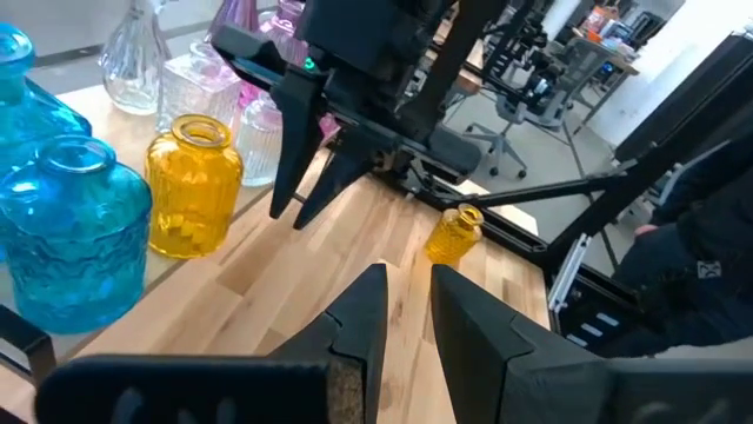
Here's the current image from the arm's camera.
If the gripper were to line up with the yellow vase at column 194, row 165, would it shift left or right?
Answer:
left
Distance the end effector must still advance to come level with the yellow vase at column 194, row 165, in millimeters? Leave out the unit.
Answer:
135
